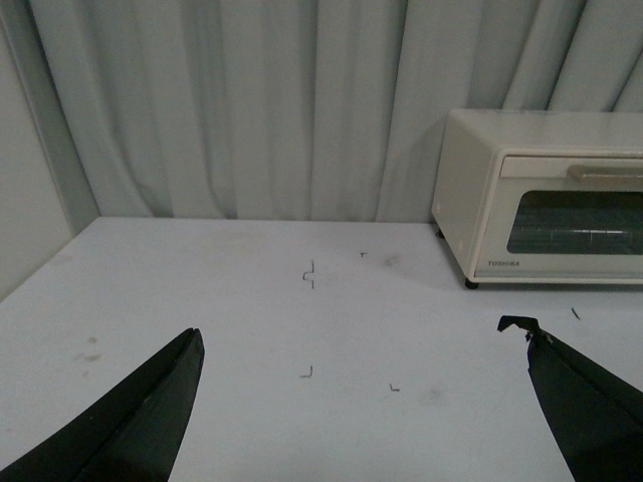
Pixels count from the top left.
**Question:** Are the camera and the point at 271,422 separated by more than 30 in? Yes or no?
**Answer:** no

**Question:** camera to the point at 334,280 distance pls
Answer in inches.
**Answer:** Close to 21.9 in.

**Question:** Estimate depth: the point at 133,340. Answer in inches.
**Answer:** The camera is 17.9 in from the point at 133,340.

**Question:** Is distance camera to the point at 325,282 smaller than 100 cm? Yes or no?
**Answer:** yes

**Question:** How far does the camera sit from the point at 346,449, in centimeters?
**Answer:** Looks like 34.5 cm.

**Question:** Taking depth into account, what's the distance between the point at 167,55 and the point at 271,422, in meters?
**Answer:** Looks like 0.477 m.

